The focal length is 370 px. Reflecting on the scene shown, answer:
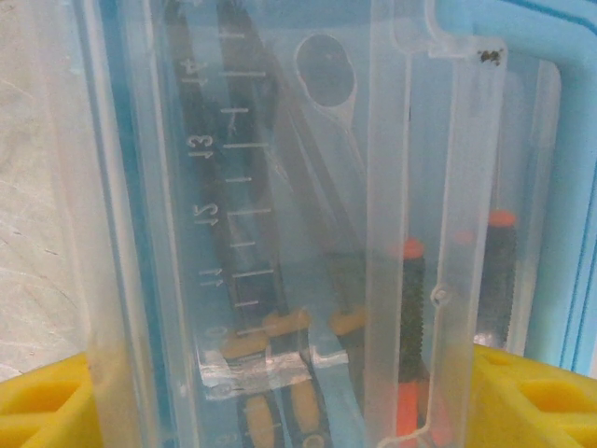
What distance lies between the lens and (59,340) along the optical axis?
170 mm

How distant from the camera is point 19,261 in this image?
0.517 ft

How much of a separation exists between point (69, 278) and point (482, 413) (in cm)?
16.7

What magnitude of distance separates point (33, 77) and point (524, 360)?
18.7 centimetres

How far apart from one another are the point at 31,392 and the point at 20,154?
0.380 ft

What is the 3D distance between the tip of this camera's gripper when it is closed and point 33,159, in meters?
0.14

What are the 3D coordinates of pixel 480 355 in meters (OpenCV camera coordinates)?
(0.042, 0.029, 0.081)

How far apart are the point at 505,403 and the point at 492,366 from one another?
0.035 feet

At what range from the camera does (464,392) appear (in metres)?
0.08

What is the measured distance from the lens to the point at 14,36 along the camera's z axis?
0.14 metres

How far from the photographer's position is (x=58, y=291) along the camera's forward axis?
6.48 inches

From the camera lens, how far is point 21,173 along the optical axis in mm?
149

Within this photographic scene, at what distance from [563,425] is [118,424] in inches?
3.17

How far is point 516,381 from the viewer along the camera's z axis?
0.228ft

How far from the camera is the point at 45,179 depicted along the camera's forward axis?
152mm

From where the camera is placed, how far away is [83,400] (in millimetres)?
65

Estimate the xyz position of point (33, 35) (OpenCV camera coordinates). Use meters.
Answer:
(-0.099, -0.073, 0.138)

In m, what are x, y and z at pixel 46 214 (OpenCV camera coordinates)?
(-0.106, -0.005, 0.155)

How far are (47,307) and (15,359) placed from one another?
0.098ft
